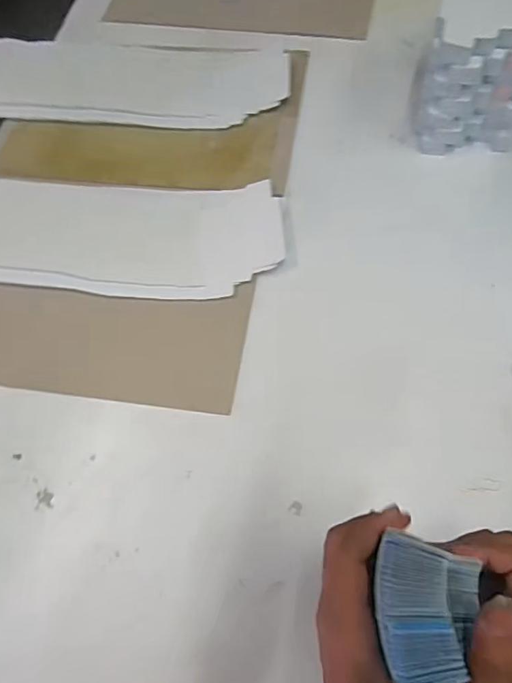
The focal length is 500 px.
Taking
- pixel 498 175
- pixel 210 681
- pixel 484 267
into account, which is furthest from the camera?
pixel 498 175

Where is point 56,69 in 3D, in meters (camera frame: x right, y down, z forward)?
(-0.308, -0.421, 0.790)

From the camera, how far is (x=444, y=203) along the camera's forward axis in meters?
0.633

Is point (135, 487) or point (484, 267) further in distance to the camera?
point (484, 267)

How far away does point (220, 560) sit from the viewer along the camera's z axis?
1.622ft

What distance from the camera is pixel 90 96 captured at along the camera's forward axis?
2.540ft

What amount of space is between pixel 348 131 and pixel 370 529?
57.4 centimetres

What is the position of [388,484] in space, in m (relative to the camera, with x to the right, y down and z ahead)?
(0.136, 0.147, 0.500)

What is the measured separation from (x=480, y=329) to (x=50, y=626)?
1.771 feet

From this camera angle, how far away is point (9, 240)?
0.665 m

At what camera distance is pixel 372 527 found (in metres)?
0.306

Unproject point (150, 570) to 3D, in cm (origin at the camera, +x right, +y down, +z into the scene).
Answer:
(-10.5, 23.0, 50.1)

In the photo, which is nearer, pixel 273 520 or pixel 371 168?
pixel 273 520

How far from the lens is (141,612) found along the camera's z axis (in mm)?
486

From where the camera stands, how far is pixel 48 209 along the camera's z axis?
2.174 feet

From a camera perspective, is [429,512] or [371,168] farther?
[371,168]

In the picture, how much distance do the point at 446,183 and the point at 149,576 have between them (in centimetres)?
58.6

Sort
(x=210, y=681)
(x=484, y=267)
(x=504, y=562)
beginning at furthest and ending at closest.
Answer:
(x=484, y=267), (x=210, y=681), (x=504, y=562)

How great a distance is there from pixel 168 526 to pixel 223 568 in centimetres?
7.1

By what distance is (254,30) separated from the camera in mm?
792

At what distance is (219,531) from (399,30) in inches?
29.85

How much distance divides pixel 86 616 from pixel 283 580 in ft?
0.632

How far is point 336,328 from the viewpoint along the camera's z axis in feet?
1.902
